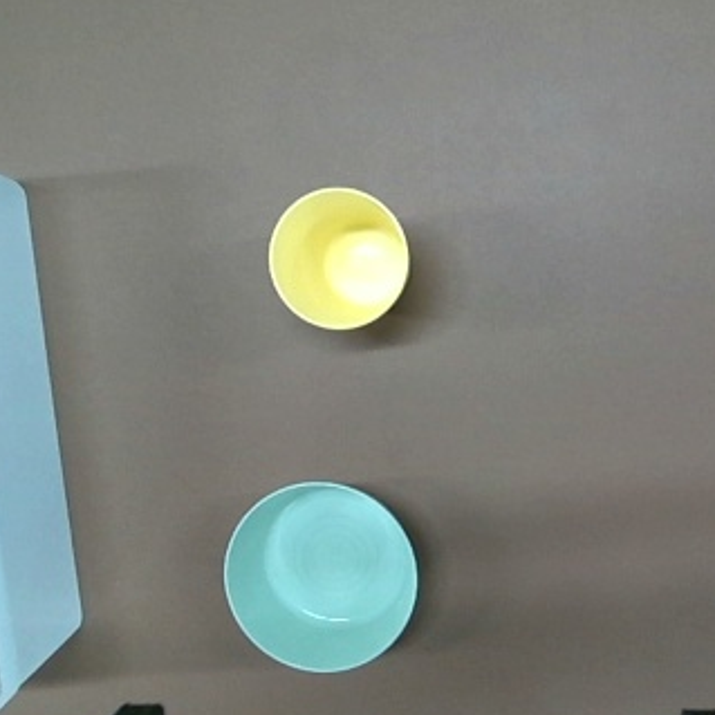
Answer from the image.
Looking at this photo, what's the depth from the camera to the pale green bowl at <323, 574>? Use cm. 58 centimeters or so.
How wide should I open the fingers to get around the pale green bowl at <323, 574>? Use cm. The pale green bowl at <323, 574>: about 12 centimeters.
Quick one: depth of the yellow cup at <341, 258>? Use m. Somewhere near 0.55 meters.
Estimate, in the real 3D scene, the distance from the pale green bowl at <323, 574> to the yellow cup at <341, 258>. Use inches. It comes to 8 inches.
